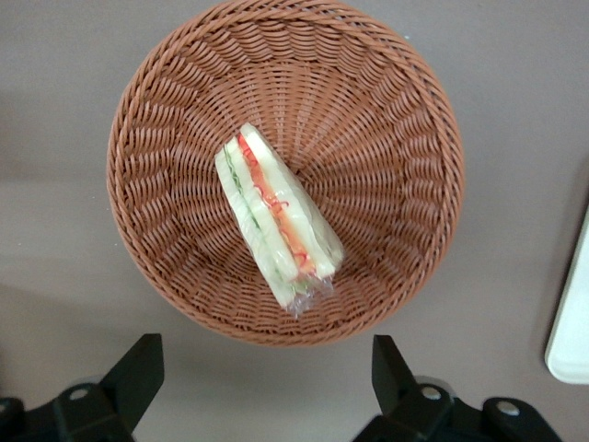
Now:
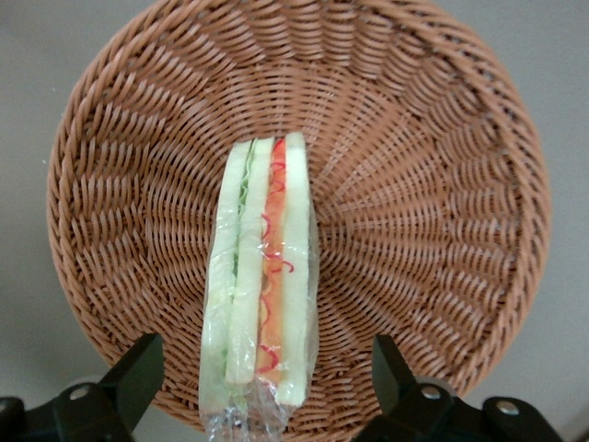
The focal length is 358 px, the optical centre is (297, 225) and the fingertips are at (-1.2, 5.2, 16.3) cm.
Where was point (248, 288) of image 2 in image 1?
[269, 229]
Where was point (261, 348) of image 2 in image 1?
[295, 256]
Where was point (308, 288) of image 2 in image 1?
[302, 208]
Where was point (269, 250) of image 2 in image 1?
[269, 202]
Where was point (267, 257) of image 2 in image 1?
[270, 206]
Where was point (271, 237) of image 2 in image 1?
[265, 194]
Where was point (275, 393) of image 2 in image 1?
[316, 273]
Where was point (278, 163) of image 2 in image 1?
[246, 150]
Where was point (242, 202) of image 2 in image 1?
[238, 186]
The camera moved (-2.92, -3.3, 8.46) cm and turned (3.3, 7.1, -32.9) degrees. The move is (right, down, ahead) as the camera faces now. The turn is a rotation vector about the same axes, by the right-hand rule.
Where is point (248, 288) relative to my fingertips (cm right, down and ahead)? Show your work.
Match in image 1: (269, 229)
Lens distortion: small
Corrected for the turn = (269, 229) rotated by (-3.3, -7.1, 32.9) degrees = (223, 220)
Parallax in y = 220 - 288 = -68 px
Pixels from centre = 220 - 225 = -5 px
Depth = (focal length · move down - pixels from centre · move ahead) / parallax = (358 · (-3.3) - (-5) · 8.46) / (-68) = (-1181.4 - (-42.3)) / (-68) = -1139.1 / (-68) = 16.8 cm
Right of the camera = (x - centre x) · depth / focal length = (248 - 297) · 16.8 / 358 = -2.3 cm
Down from the camera = (y - centre y) · depth / focal length = (288 - 225) · 16.8 / 358 = 3.0 cm
From the fingertips = (right, down, depth) - fingertips = (-2.3, 3.0, 16.8) - (-1.2, 5.2, 16.3) = (-1.1, -2.2, 0.5) cm
Between the fingers? no
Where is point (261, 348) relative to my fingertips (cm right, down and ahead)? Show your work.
Match in image 1: (295, 256)
Lens distortion: small
Corrected for the turn = (295, 256) rotated by (-3.3, -7.1, 32.9) degrees = (230, 258)
Parallax in y = 258 - 348 = -90 px
Pixels from centre = 258 - 225 = 33 px
Depth = (focal length · move down - pixels from centre · move ahead) / parallax = (358 · (-3.3) - 33 · 8.46) / (-90) = (-1181.4 - 279.18) / (-90) = -1460.58 / (-90) = 16.2 cm
Right of the camera = (x - centre x) · depth / focal length = (261 - 297) · 16.2 / 358 = -1.6 cm
Down from the camera = (y - centre y) · depth / focal length = (348 - 225) · 16.2 / 358 = 5.6 cm
From the fingertips = (right, down, depth) - fingertips = (-1.6, 5.6, 16.2) - (-1.2, 5.2, 16.3) = (-0.4, 0.4, -0.1) cm
Between the fingers? yes
